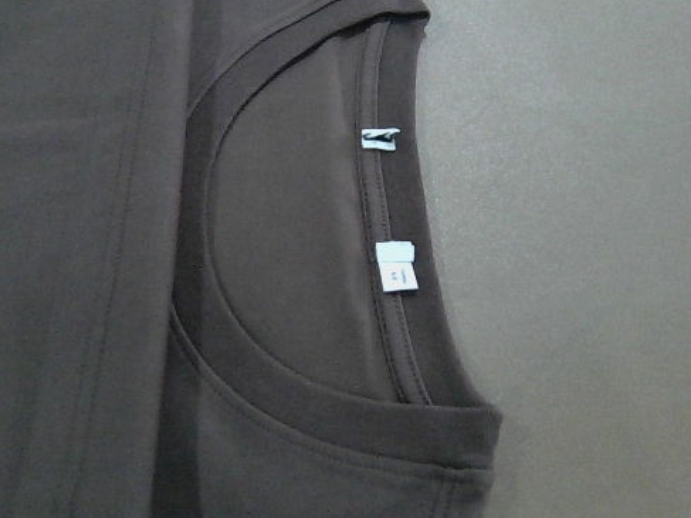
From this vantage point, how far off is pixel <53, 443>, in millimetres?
About 208 mm
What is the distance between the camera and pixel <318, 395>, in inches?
About 8.4 in
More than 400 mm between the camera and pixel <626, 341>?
No
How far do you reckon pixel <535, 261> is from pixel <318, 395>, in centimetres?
About 9.0 cm
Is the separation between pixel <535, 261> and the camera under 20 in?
Yes
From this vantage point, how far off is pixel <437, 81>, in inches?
About 10.6 in
